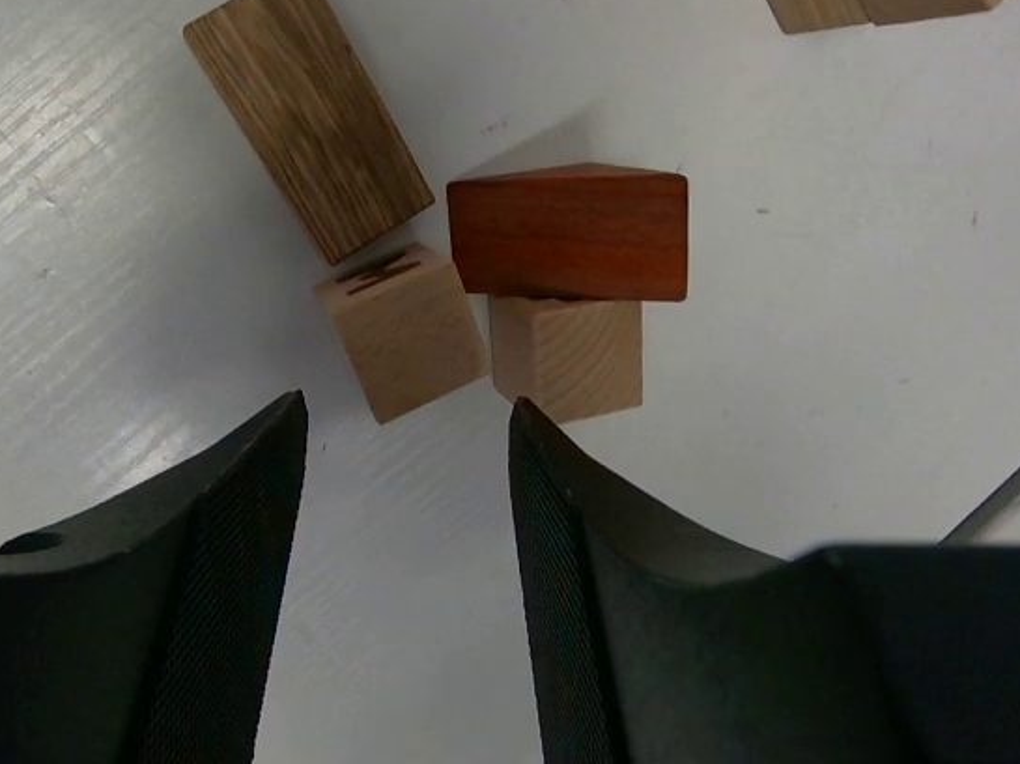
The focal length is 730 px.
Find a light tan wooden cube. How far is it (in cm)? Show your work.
Location: (398, 331)
Opposite edges: (376, 259), (440, 396)
Apparent size = √((440 − 376)² + (396 − 259)²) = 151 px
True size ≈ 3.7 cm
Depth = focal length × true size / apparent size = 730 × 3.7 / 151 = 17.9 cm
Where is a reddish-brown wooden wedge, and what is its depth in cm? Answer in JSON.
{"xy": [570, 232], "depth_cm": 17.6}
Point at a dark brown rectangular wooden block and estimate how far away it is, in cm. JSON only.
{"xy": [309, 111], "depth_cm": 16.0}
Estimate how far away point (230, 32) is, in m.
0.15
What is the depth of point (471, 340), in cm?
16.9
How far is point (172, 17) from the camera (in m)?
0.16
